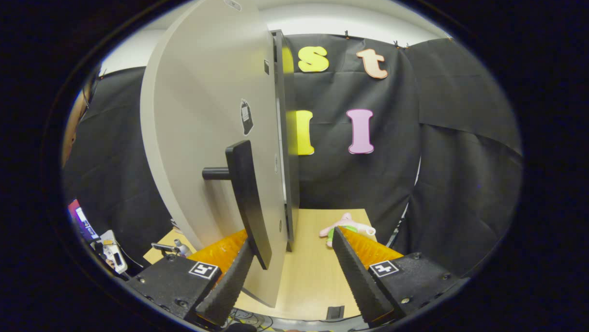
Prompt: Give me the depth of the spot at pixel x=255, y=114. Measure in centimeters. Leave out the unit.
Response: 20.8

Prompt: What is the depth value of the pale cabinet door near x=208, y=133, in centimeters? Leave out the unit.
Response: 10.8

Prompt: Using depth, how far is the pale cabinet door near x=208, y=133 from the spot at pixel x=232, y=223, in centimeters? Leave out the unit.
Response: 10.0

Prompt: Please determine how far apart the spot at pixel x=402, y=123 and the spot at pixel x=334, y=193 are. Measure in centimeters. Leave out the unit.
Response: 56.9

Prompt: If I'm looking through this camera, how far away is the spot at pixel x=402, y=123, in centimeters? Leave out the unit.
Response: 64.0

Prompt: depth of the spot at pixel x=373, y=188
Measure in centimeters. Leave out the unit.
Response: 76.6

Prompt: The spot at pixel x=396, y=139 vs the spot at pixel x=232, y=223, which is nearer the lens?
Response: spot at pixel x=232, y=223

